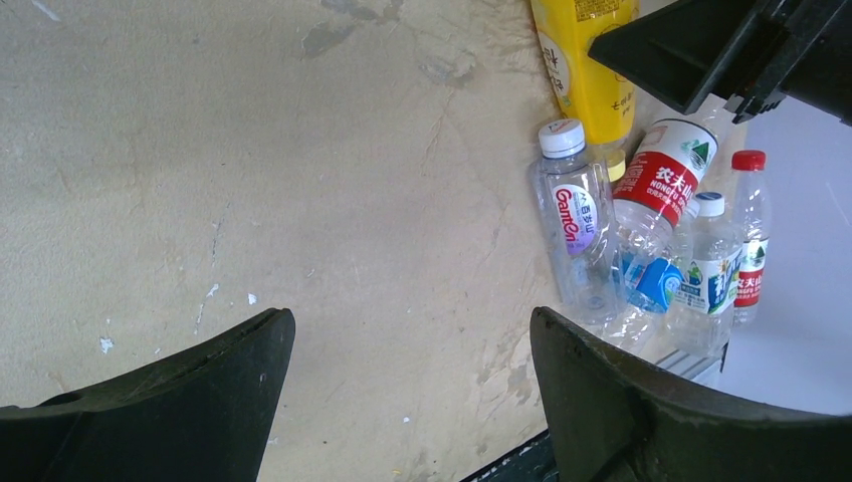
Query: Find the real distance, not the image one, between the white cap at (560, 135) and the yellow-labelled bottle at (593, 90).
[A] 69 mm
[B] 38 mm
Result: B
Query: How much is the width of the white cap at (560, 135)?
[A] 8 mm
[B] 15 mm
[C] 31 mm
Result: C
